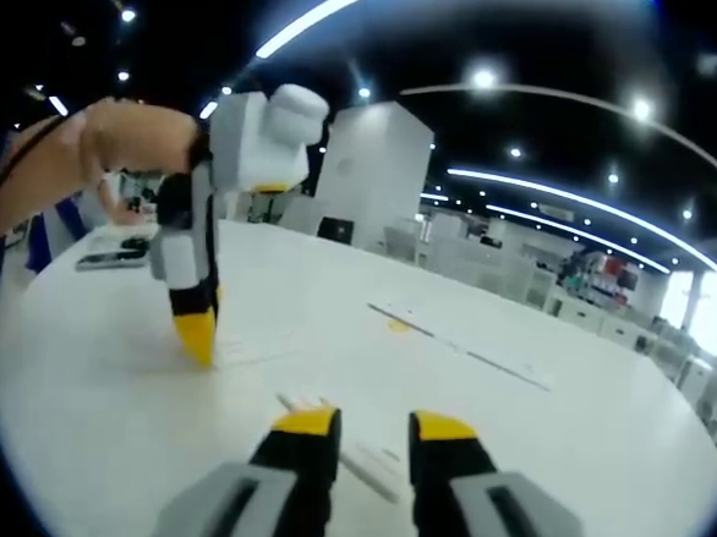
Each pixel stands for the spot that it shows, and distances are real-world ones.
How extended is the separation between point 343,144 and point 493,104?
211.0 centimetres

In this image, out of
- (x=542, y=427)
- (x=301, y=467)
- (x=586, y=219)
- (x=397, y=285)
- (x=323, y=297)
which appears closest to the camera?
(x=301, y=467)

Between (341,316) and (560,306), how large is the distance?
2.136m

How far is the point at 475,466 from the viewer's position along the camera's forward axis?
0.190ft

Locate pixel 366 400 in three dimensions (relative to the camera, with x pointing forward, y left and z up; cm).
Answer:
(18.1, -0.5, -10.2)

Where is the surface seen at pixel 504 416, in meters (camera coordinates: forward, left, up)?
(0.174, -0.130, -0.129)

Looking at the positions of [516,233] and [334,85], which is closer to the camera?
[334,85]

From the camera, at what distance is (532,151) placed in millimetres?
3104

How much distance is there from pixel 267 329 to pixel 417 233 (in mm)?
2442

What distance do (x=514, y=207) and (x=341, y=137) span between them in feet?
13.074

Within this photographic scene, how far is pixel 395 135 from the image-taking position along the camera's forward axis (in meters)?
2.942

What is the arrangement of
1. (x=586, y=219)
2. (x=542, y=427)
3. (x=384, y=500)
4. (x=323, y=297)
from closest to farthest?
(x=384, y=500) → (x=542, y=427) → (x=323, y=297) → (x=586, y=219)

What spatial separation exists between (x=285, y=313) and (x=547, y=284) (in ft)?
6.432

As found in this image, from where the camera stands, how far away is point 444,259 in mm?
1073

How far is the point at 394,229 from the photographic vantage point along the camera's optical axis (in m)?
2.728

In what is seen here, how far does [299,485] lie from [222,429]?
101 mm

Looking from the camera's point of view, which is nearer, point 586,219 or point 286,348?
point 286,348

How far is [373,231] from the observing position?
121.66 inches

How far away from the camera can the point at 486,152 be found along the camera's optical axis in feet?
12.400

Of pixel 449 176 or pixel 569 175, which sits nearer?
pixel 569 175

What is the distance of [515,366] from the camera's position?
27.6cm

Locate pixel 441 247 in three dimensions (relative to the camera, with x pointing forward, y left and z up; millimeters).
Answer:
(1103, -365, 96)

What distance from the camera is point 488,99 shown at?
244.5 cm
